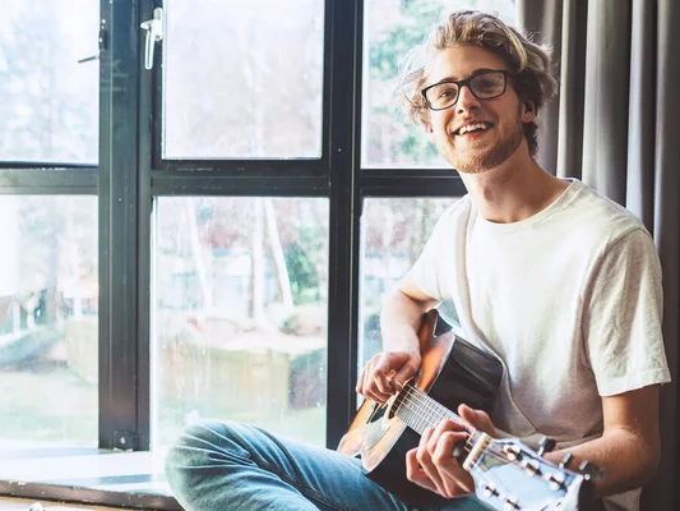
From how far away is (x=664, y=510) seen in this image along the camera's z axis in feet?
4.03

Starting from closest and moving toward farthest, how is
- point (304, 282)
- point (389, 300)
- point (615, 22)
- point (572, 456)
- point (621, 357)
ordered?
point (572, 456) < point (621, 357) < point (615, 22) < point (389, 300) < point (304, 282)

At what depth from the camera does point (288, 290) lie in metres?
1.79

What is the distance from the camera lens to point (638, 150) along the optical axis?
1.22 m

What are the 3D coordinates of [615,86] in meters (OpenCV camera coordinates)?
(0.53, -0.32, 1.25)

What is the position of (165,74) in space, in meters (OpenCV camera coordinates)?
(-0.47, -0.49, 1.79)

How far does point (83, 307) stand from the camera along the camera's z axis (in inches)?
75.6

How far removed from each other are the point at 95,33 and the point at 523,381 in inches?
57.9

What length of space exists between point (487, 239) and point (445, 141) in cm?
20

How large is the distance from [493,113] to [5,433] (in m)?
1.73

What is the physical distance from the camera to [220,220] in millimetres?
1807

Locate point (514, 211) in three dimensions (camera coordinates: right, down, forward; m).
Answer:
(0.32, -0.08, 1.20)

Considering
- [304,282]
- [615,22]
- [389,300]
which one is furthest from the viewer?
[304,282]

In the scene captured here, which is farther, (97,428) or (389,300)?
(97,428)

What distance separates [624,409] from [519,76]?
0.60 metres

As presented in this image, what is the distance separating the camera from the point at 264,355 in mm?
1833

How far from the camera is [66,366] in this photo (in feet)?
6.40

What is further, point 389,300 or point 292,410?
point 292,410

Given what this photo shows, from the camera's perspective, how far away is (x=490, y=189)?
3.97 ft

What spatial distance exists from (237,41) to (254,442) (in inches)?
41.4

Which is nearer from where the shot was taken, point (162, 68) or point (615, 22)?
point (615, 22)

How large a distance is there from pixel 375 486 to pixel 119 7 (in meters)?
1.39

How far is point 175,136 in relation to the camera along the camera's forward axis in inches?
71.0
